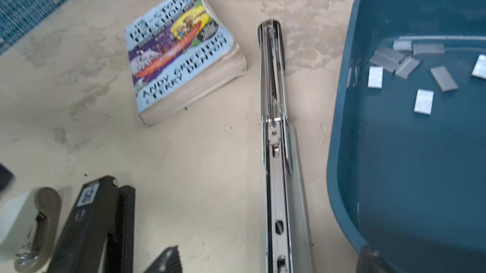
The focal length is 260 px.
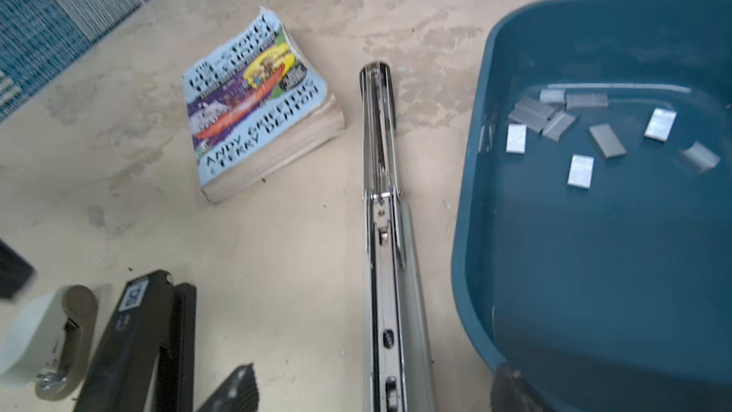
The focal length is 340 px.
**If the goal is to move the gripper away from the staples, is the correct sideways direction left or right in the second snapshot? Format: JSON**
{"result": "left"}

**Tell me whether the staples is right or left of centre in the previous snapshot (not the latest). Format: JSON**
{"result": "right"}

